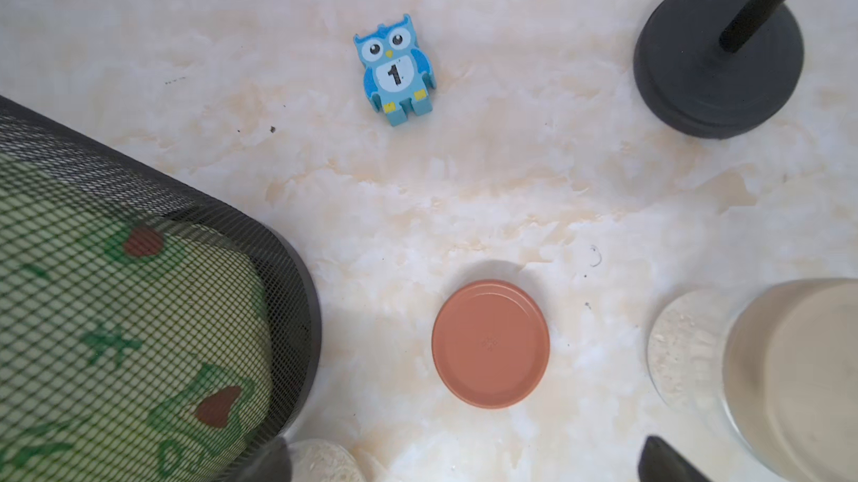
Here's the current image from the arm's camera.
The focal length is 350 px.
**Would it be accurate to say the beige-lidded jar is farther from the camera than the loose reddish-brown lid?**
No.

**Which side of the beige-lidded jar do I nudge, left or right, so it ends up farther from the middle of the image?**
Left.

**Is the black stand seen at [717, 58] closer to the right or left edge of the photo?**
Right.

**Turning the image 90 degrees counterclockwise, in which half would the beige-lidded jar land, bottom or top?**
Top.

**Would the beige-lidded jar lead if the beige-lidded jar and the loose reddish-brown lid got reeled in toward the camera together?**
Yes.

